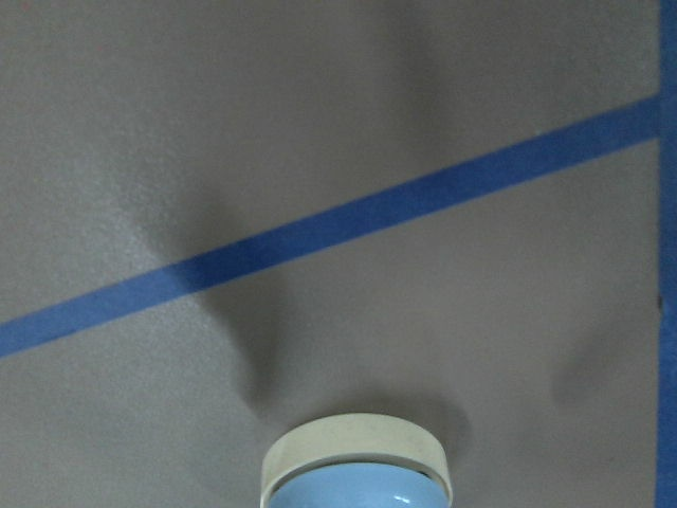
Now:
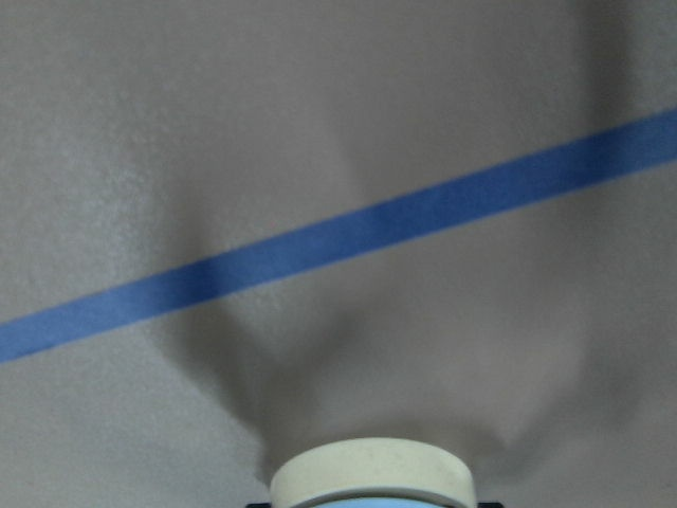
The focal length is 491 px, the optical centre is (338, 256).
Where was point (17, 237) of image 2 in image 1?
[51, 239]
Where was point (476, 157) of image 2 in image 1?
[409, 170]
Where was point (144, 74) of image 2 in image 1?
[155, 112]
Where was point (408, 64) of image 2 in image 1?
[352, 101]
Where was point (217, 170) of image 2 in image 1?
[210, 183]
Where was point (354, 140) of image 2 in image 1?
[315, 158]
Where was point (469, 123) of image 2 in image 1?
[401, 144]
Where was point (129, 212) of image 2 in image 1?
[141, 217]
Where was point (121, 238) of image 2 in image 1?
[134, 238]
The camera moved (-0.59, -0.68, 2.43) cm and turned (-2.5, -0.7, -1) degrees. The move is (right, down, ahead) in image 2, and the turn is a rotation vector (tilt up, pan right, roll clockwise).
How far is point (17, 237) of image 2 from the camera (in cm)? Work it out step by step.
Same point in image 1: (51, 239)
Lens distortion: small
With the camera's turn undone = (51, 239) rotated by (2.5, 0.7, 1) degrees = (59, 213)
Shift in x = 59 - 17 = 42 px
Pixels from centre = 59 - 338 = -279 px
Depth = (focal length × move right - pixels from centre × move ahead) / shift = (491 × (-0.59) - (-279) × 2.43) / 42 = (-289.69 - (-677.97)) / 42 = 388.28 / 42 = 9.2 cm
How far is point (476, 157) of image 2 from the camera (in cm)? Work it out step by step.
Same point in image 1: (409, 170)
Lens distortion: small
With the camera's turn undone = (409, 170) rotated by (2.5, 0.7, 1) degrees = (417, 149)
Shift in x = 417 - 476 = -59 px
Pixels from centre = 417 - 338 = 79 px
Depth = (focal length × move right - pixels from centre × move ahead) / shift = (491 × (-0.59) - 79 × 2.43) / (-59) = (-289.69 - 191.97) / (-59) = -481.66 / (-59) = 8.2 cm
